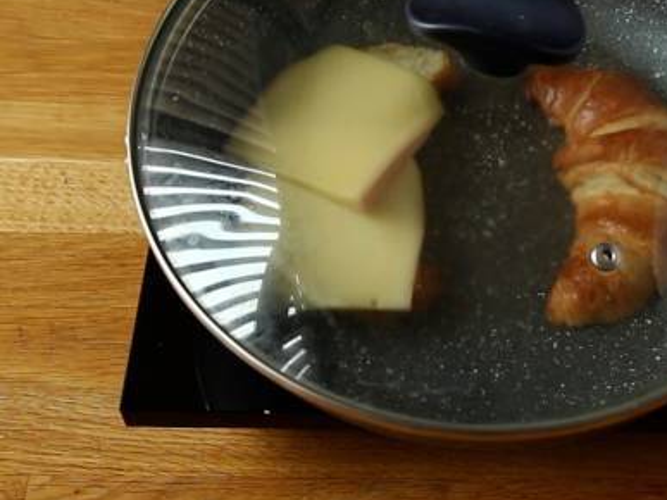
Does the cheese slice seen at (343, 123) measure less than 20cm from side to side? Yes.
distance the glass lid seen at (481, 168) and the black lid handle seen at (497, 19)
Report lengths in centimeters. Leave out the unit. 5.8
